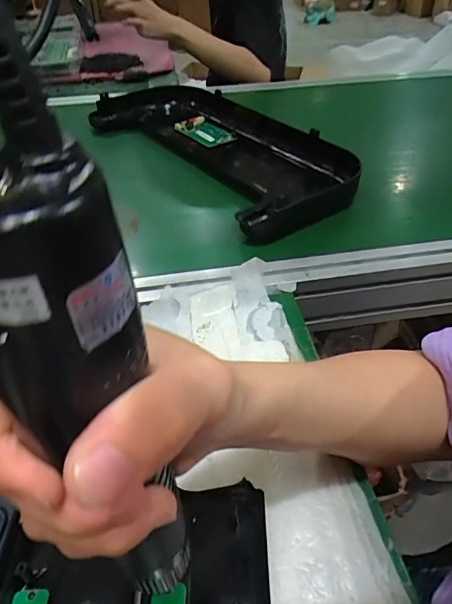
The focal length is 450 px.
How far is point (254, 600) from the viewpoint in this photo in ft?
0.808

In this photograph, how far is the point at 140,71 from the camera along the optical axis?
102.4 cm

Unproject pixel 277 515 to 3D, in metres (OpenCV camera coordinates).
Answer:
(0.032, 0.135, 0.287)

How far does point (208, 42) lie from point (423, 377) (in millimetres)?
914

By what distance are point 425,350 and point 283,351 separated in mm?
115

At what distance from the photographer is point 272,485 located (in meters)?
0.301

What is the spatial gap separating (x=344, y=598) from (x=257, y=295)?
0.857 ft

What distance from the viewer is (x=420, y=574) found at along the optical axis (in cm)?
41.9

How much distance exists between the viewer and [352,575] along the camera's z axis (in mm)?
261

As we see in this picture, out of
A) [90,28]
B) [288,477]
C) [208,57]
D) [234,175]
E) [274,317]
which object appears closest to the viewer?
[288,477]

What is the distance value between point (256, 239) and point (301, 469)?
0.945ft

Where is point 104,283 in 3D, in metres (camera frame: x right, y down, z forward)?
(-0.027, -0.004, 0.101)

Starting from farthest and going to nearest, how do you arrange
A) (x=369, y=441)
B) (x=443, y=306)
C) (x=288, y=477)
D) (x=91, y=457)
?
(x=443, y=306) → (x=288, y=477) → (x=369, y=441) → (x=91, y=457)

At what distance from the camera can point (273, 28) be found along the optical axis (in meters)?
1.253

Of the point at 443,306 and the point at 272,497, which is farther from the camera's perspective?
the point at 443,306

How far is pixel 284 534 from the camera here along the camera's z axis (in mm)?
278

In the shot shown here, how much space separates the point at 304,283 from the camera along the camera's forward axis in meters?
0.475

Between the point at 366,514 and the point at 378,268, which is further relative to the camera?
the point at 378,268

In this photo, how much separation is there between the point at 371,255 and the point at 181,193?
28.9cm

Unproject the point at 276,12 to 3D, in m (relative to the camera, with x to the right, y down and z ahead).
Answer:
(0.130, -0.744, 1.162)

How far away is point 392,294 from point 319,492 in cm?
27.7

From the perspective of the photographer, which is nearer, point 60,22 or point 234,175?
point 234,175

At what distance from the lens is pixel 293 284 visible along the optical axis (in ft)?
1.525
